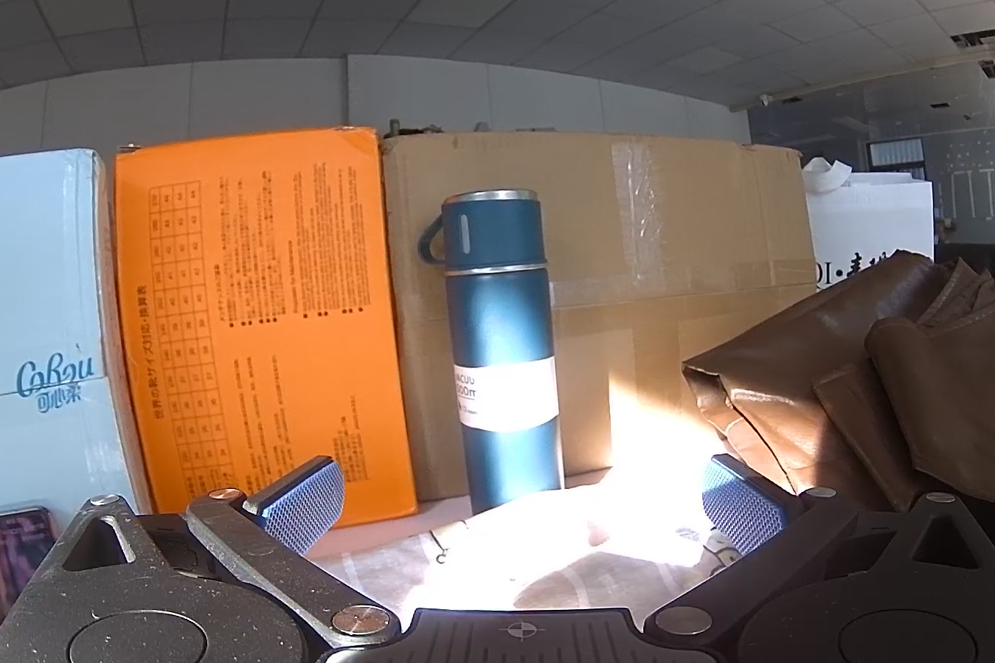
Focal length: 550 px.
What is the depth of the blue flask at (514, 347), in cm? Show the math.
True size ≈ 6.2 cm
Opposite edges: (453, 354), (552, 343)
Apparent size = √((552 − 453)² + (354 − 343)²) = 100 px
Distance = focal length × true size / apparent size = 550 × 6.2 / 100 = 34.1 cm
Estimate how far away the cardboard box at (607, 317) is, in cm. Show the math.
True size ≈ 27.5 cm
Opposite edges: (591, 134), (620, 463)
Apparent size = √((620 − 591)² + (463 − 134)²) = 330 px
Distance = focal length × true size / apparent size = 550 × 27.5 / 330 = 45.8 cm
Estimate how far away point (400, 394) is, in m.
0.376
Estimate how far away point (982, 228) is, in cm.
412.8
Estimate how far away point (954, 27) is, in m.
2.797
